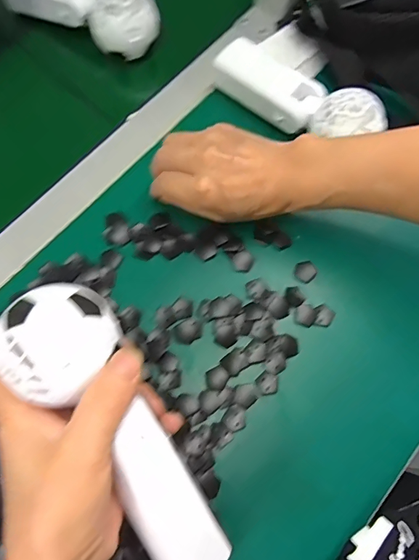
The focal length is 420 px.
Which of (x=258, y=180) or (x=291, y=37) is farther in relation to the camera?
(x=291, y=37)

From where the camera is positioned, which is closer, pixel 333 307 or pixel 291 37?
pixel 333 307

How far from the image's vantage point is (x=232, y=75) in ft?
1.378

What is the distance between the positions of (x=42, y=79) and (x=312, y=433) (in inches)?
18.36

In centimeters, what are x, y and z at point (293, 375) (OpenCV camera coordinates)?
(6.8, 7.8, 33.3)

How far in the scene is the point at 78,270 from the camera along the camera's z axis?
0.372 meters

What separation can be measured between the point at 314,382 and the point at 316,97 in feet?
0.842

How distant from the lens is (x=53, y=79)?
0.504 meters

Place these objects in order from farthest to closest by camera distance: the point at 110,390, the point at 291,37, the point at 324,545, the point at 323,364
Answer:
the point at 291,37, the point at 323,364, the point at 324,545, the point at 110,390

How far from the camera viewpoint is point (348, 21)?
434 mm

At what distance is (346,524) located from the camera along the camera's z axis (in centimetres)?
29.3

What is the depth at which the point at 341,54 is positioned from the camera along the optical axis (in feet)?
1.461

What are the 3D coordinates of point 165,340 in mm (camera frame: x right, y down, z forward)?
(-36, 51, 346)

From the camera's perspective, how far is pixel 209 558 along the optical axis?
0.200 meters

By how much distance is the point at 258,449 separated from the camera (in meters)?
0.315

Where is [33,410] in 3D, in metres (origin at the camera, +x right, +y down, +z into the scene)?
(-0.089, 0.066, 0.209)

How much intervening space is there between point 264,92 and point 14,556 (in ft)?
1.308

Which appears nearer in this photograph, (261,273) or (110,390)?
(110,390)

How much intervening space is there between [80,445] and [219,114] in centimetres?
36.9

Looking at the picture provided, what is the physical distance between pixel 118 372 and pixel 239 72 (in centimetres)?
32.4

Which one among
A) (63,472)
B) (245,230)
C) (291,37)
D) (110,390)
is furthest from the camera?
(291,37)

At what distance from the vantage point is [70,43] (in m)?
0.494

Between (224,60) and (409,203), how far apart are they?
0.229 meters
